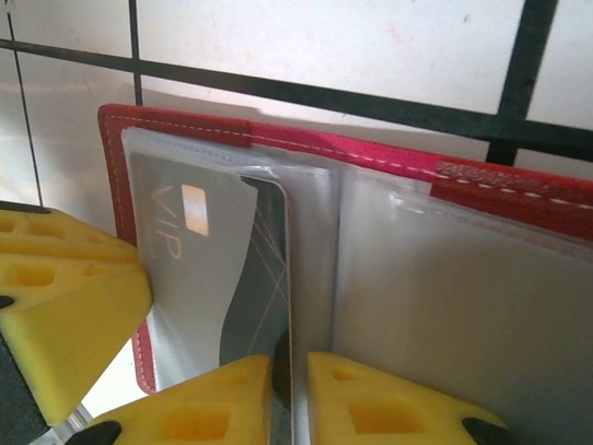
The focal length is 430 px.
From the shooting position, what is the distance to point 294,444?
0.320ft

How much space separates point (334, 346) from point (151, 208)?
5.9 centimetres

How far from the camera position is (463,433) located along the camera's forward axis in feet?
0.199

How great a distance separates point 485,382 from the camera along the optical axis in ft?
0.227

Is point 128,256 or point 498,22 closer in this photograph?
point 498,22

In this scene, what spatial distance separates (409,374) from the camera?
78 millimetres

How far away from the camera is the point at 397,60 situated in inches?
2.73

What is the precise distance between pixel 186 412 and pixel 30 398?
2.01 inches

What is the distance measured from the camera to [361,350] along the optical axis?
8.4cm

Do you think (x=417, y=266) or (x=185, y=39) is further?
(x=185, y=39)

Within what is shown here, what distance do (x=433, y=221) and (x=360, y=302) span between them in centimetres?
2.2

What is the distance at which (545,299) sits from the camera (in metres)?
0.060

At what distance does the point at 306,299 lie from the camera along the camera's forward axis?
3.37 inches

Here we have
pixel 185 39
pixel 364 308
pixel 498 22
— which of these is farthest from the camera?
pixel 185 39

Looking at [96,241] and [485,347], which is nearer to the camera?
[485,347]

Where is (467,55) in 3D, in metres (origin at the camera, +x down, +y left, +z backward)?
(-0.024, -0.025, -0.062)

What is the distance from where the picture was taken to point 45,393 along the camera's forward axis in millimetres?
97

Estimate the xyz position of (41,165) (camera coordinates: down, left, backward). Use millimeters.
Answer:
(-26, 118, -193)

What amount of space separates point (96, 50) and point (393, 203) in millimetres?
111

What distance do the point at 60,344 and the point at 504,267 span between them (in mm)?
94

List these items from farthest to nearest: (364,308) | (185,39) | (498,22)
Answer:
1. (185,39)
2. (364,308)
3. (498,22)

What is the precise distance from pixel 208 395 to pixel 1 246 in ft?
0.254

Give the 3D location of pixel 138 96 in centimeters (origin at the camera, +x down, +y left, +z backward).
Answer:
(-3.7, 4.6, -12.3)
